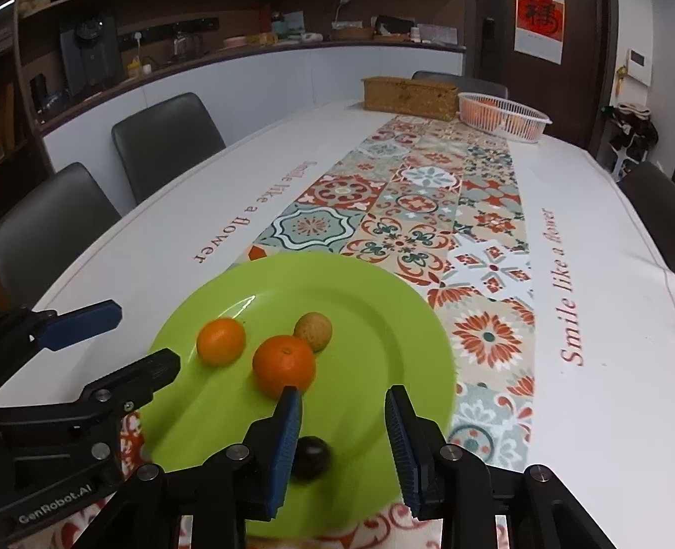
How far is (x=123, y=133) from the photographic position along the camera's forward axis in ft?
2.330

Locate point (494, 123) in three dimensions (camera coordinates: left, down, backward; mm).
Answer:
(-375, -380, -621)

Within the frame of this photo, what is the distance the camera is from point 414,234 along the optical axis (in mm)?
320

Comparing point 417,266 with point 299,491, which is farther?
point 417,266

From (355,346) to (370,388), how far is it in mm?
34

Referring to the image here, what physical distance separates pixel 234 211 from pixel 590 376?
1.415 ft

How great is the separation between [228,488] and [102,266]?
408 millimetres

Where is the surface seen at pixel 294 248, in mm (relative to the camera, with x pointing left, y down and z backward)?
(44, -26, -312)

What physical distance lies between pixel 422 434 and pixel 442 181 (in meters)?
0.409

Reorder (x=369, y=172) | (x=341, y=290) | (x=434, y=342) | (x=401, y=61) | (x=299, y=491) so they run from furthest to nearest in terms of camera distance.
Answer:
(x=401, y=61) → (x=369, y=172) → (x=341, y=290) → (x=434, y=342) → (x=299, y=491)

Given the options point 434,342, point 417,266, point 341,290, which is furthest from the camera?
point 417,266

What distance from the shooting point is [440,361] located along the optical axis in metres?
0.183

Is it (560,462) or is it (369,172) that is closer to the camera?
(560,462)

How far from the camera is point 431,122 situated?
69.1 cm

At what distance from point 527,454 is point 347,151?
512 mm

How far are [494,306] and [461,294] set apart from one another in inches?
1.26

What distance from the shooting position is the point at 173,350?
0.205 metres

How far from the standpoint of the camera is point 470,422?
0.169 meters

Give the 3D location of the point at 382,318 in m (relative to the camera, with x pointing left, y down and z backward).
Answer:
(-0.033, 0.032, -0.220)

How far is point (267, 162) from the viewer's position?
0.513 m

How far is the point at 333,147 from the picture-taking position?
1.777 ft

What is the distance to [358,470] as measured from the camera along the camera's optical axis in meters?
0.141

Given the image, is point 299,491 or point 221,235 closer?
point 299,491
